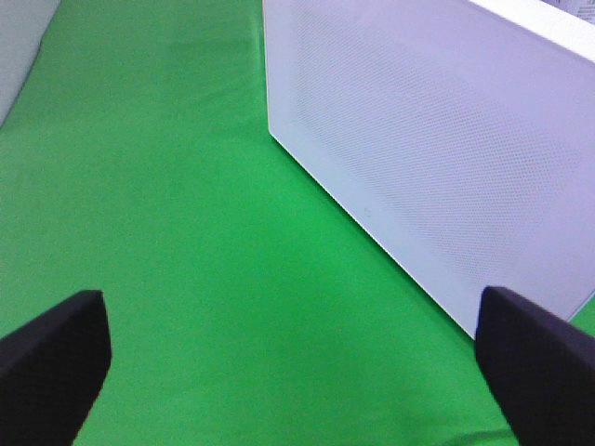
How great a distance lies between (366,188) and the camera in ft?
1.301

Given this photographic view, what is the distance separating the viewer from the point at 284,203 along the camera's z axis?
0.468 metres

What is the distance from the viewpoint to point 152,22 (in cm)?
70.9

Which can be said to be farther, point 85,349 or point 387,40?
point 387,40

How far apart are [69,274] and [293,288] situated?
20.4cm

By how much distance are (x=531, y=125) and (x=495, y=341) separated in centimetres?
15.9

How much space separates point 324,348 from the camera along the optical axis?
0.368 meters

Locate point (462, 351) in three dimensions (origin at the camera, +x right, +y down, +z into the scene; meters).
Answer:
(0.131, 0.117, 0.364)

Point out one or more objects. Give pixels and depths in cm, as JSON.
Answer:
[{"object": "white door", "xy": [446, 149], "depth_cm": 29.3}]

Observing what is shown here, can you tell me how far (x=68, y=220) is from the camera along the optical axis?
461mm

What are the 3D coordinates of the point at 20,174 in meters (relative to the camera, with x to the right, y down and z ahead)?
(-0.299, -0.031, 0.504)

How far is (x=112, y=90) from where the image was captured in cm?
59.9

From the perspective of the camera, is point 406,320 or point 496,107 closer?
point 496,107

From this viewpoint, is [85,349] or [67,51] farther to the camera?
[67,51]

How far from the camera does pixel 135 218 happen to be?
1.508 ft

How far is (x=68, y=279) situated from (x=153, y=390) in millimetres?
138

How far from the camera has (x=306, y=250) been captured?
430 mm
